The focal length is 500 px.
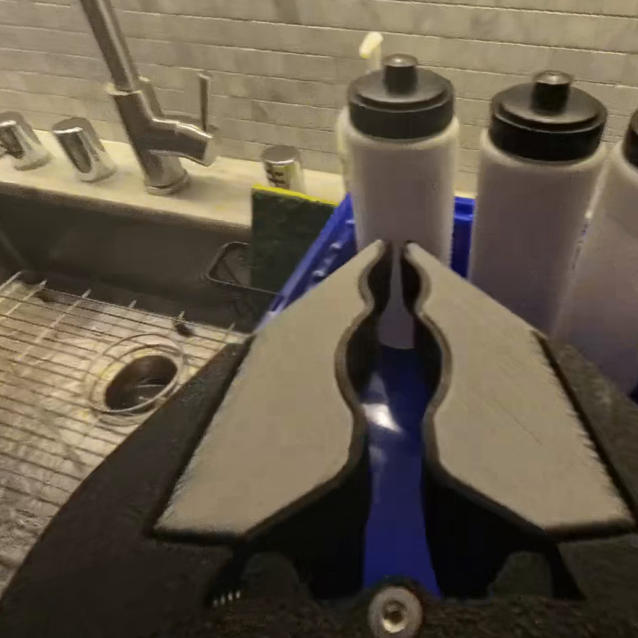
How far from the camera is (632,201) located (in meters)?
0.24

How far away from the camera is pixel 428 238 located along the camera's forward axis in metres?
0.33

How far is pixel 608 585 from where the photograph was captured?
0.06 meters

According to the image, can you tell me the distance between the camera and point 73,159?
2.111ft

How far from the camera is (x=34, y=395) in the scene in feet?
2.22

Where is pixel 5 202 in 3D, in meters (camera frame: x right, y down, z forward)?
(-0.393, -0.155, 0.719)

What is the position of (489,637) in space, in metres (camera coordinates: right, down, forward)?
(0.018, 0.032, 0.049)

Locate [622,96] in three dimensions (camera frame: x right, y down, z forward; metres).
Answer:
(0.282, -0.206, 0.409)

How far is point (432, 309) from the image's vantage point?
0.337ft

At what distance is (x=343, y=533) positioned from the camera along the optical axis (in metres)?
0.07

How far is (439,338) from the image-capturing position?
0.315 feet

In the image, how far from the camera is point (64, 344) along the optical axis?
2.383ft
